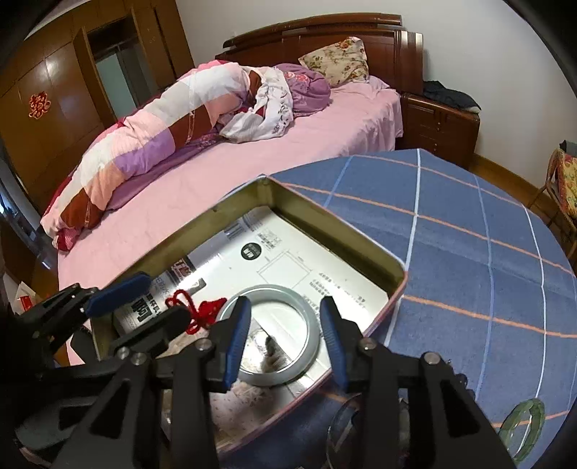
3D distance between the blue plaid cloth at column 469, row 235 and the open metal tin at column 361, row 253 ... 134 millimetres
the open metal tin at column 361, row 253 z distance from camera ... 150 millimetres
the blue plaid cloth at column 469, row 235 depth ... 163 millimetres
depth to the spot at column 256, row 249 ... 197 millimetres
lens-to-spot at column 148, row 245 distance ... 465 millimetres
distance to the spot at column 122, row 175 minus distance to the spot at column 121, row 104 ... -1483 millimetres
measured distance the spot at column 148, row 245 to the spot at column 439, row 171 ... 585 millimetres
